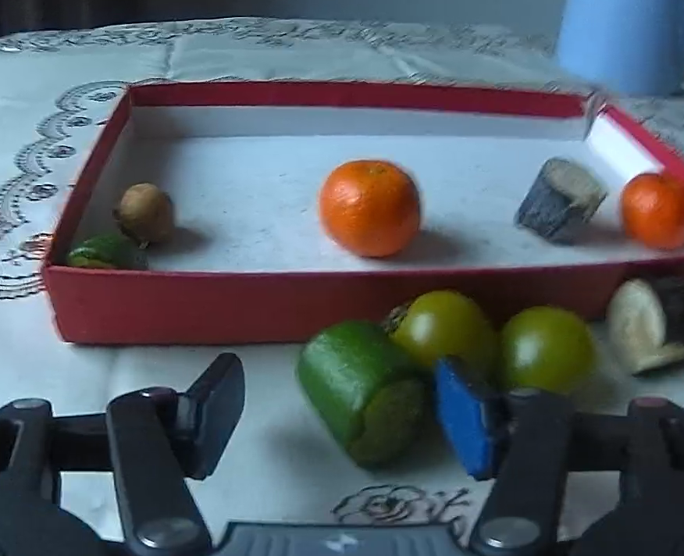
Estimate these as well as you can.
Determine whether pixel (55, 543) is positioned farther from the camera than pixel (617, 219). No.
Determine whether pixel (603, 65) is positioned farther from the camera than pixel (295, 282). Yes.
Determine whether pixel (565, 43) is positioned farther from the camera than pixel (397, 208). Yes.
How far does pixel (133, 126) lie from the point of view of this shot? The range from the camera to pixel (133, 126) is 12.6 inches.
